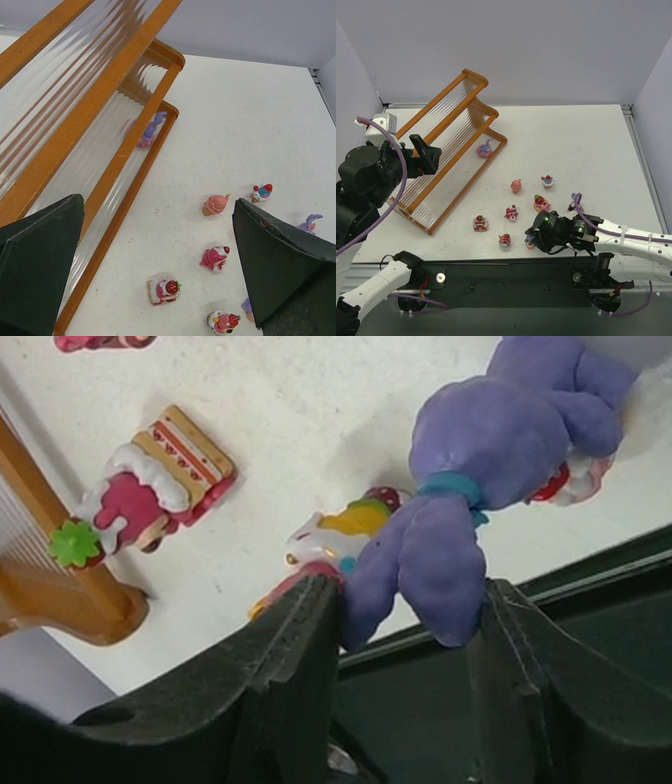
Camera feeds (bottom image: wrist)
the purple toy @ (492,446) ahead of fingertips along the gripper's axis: 0.009 meters.
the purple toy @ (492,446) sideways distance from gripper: Right 0.019 meters.
